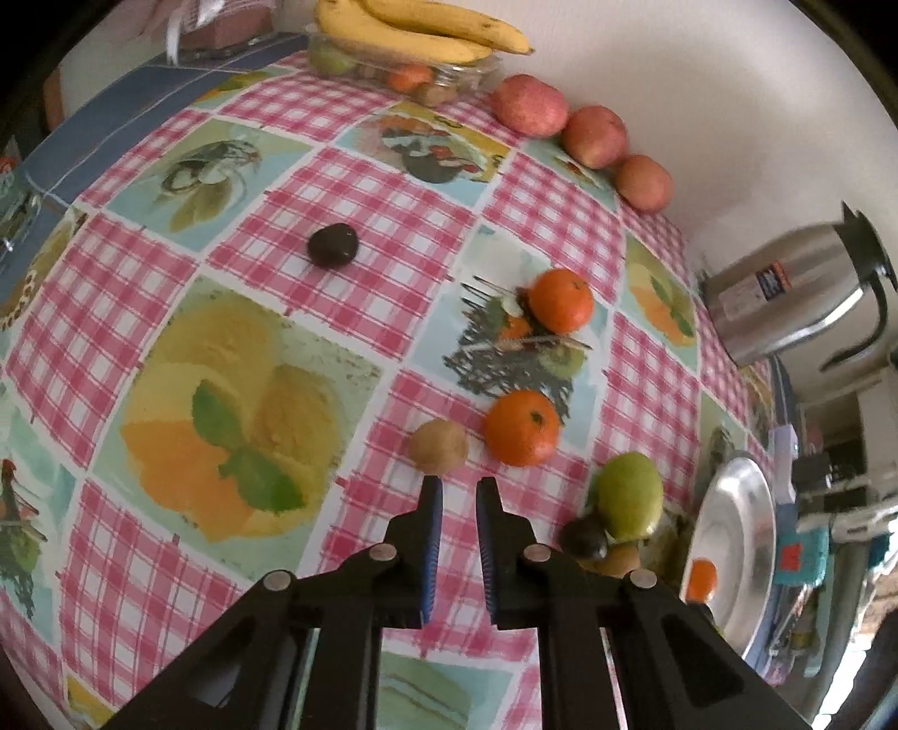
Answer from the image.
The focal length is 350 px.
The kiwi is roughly 1 in across.
